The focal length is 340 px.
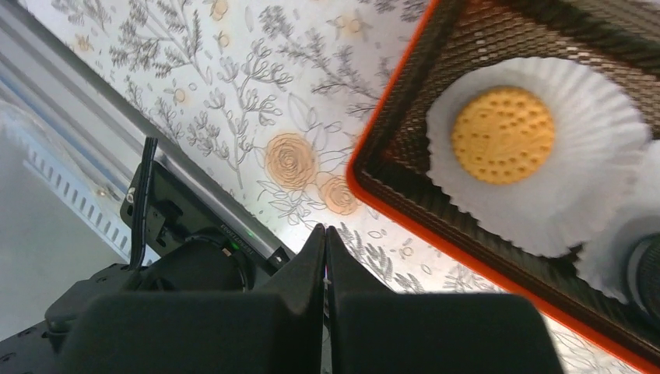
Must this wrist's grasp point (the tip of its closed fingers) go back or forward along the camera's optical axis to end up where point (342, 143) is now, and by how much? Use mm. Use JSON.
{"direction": "forward", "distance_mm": 60}

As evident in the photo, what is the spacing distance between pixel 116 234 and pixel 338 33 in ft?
0.893

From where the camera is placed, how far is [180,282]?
207 mm

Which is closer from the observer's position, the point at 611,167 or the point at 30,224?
the point at 611,167

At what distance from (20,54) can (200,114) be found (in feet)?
0.618

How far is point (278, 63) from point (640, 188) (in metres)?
0.201

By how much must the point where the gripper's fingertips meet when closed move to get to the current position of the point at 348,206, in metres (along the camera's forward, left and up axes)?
(0.071, -0.013, 0.009)

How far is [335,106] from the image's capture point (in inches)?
8.02

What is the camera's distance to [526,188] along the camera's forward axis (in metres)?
0.174

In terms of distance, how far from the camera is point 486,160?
17.1 centimetres

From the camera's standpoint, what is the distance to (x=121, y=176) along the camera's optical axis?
286 millimetres

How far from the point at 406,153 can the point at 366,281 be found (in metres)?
0.115

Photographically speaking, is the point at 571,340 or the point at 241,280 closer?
the point at 571,340

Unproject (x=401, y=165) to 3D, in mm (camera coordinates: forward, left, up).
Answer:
(188, -39, 14)

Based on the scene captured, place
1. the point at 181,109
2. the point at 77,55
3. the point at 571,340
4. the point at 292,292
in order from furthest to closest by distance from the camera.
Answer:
the point at 77,55 > the point at 181,109 > the point at 571,340 > the point at 292,292

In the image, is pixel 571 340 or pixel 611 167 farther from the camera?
pixel 571 340

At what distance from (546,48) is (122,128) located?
0.294 meters

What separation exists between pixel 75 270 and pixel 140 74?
23.8cm

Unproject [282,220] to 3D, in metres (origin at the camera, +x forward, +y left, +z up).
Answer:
(0.242, 0.036, -0.021)

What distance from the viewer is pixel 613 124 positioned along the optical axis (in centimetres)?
15.1

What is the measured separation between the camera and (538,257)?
0.164 m

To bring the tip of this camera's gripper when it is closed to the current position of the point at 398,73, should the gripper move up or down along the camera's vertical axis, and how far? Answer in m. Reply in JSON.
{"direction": "up", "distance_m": 0.066}

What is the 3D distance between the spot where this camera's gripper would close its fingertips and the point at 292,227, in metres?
0.096

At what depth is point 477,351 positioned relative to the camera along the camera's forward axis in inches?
1.18

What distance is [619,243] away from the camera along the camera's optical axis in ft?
0.522

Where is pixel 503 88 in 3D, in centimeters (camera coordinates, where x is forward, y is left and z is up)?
(16.1, -8.3, 5.0)

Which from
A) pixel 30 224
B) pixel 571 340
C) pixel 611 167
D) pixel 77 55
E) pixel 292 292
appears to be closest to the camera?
pixel 292 292
